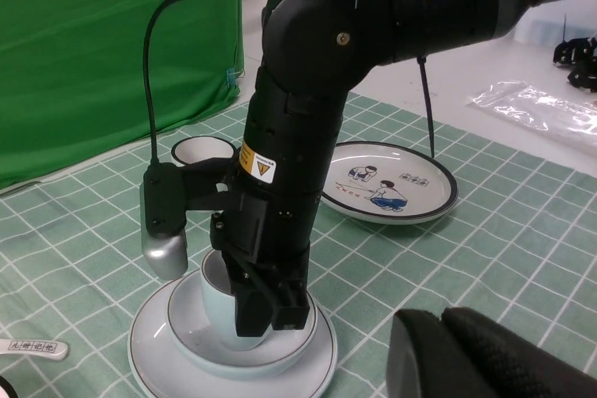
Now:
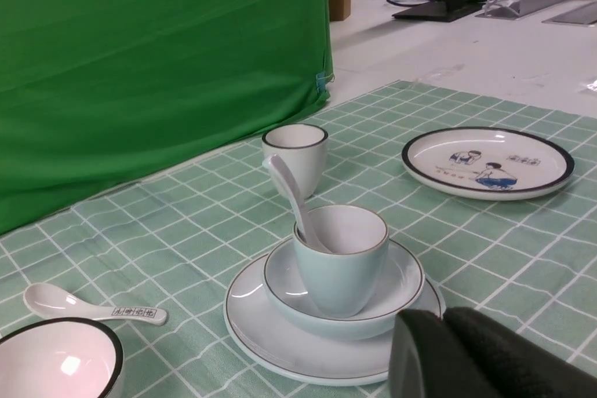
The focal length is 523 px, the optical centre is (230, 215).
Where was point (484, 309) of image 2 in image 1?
[373, 340]
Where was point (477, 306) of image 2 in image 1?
[365, 337]
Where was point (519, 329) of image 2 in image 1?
hidden
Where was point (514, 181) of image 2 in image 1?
[404, 202]
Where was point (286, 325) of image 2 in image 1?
[189, 362]
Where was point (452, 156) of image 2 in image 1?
[351, 171]
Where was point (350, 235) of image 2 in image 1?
hidden
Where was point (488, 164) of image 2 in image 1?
[383, 182]
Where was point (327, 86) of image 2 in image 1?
[237, 80]
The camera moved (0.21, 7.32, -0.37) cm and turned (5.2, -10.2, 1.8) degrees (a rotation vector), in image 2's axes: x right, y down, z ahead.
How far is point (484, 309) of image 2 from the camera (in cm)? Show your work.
In image 1: (373, 340)
Lens distortion: small
Corrected for the turn = (373, 340) rotated by (-5.2, 10.2, -1.8) degrees = (490, 396)
Parallax in y = 396 - 309 = 87 px
Pixels from centre = 396 - 215 = 181 px
Depth = (focal length · move down - pixels from centre · move ahead) / parallax = (523 · 7.32 - 181 · (-0.37)) / 87 = (3828.36 - (-66.97)) / 87 = 3895.33 / 87 = 44.8 cm
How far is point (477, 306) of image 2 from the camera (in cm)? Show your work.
In image 1: (365, 337)
Lens distortion: small
Corrected for the turn = (365, 337) rotated by (-5.2, 10.2, -1.8) degrees = (481, 392)
Parallax in y = 392 - 306 = 86 px
Pixels from centre = 392 - 215 = 177 px
Depth = (focal length · move down - pixels from centre · move ahead) / parallax = (523 · 7.32 - 177 · (-0.37)) / 86 = (3828.36 - (-65.49)) / 86 = 3893.85 / 86 = 45.3 cm
